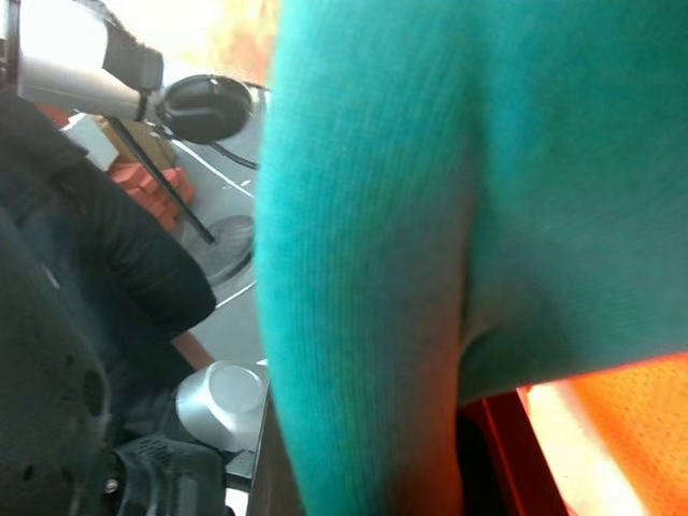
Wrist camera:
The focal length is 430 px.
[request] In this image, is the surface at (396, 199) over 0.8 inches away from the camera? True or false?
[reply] True
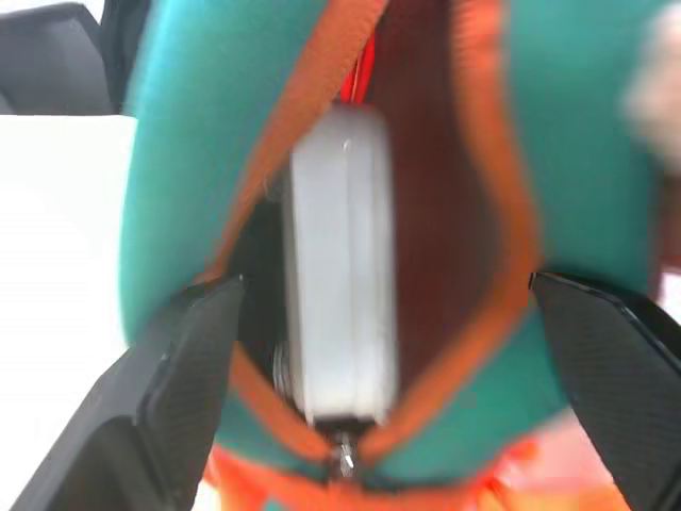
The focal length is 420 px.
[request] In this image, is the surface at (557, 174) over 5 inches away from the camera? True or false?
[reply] False
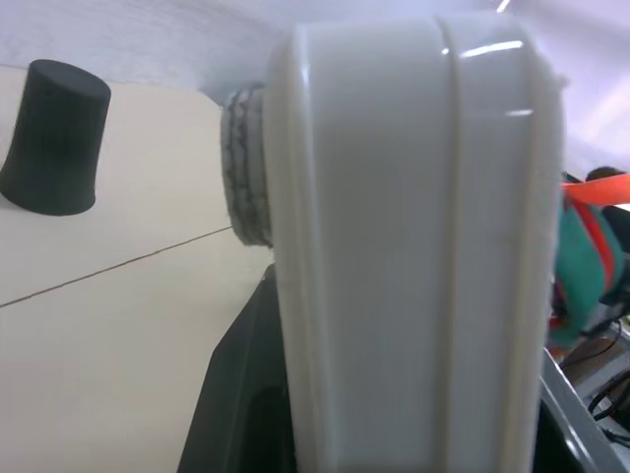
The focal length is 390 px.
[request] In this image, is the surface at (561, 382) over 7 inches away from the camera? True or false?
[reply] False
